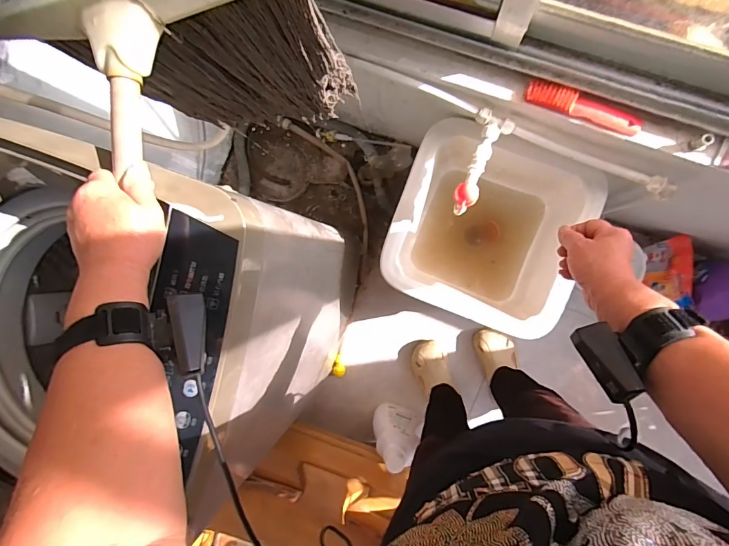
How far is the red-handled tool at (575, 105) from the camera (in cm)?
63.7
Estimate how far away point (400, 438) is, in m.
1.042
